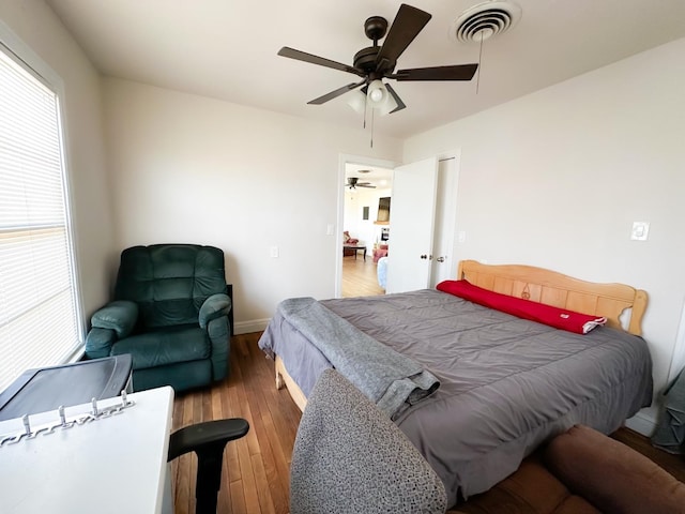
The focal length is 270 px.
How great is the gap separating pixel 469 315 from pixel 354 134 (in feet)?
8.30

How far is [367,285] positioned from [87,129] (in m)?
4.61

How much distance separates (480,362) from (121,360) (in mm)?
1708

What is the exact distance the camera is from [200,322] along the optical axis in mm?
2178

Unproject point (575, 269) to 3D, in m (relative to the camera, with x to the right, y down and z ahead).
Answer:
(1.83, 0.10, 2.15)

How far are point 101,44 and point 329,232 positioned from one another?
8.16 feet

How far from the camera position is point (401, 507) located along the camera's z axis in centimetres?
40

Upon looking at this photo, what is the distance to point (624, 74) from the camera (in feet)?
6.13

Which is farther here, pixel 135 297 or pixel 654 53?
pixel 135 297

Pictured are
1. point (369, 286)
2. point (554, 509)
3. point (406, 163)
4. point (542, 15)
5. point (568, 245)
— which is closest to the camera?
point (554, 509)

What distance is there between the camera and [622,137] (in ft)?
6.22

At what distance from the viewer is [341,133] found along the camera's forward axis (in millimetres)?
3377

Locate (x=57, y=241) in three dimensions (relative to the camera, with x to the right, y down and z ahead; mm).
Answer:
(-1695, -92, 1628)

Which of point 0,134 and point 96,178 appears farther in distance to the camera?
point 96,178

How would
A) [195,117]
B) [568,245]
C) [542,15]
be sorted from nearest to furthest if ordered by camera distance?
[542,15] < [568,245] < [195,117]

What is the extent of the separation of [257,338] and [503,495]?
260cm

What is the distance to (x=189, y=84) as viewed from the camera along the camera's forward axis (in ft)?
8.04

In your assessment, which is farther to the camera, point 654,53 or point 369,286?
point 369,286

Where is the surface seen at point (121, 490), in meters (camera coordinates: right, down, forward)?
(-0.46, 0.49, 0.57)

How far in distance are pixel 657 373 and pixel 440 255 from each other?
1.94 metres

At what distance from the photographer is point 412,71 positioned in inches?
60.3

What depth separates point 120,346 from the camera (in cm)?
186

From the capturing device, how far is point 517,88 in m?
2.30
